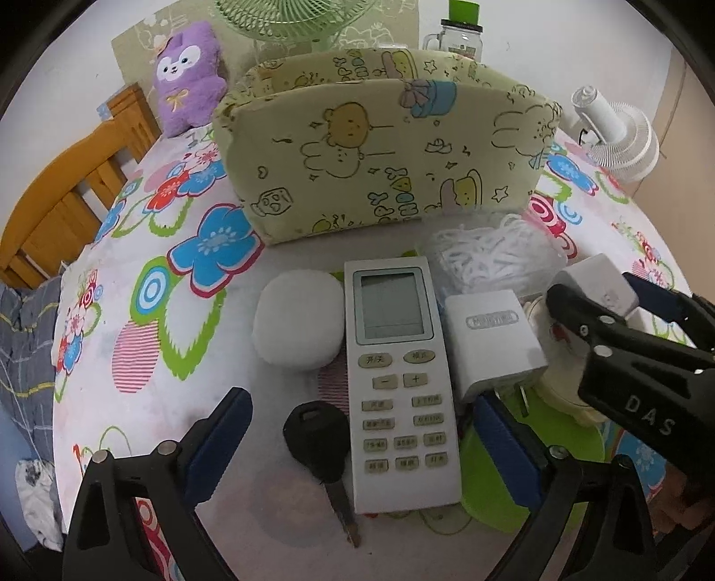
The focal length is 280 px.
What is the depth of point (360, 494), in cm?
8.9
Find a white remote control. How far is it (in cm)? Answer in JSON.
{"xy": [403, 426], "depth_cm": 10.1}
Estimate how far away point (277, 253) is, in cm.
16.8
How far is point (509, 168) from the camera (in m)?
0.14
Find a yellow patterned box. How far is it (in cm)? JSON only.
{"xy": [353, 138], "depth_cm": 10.9}
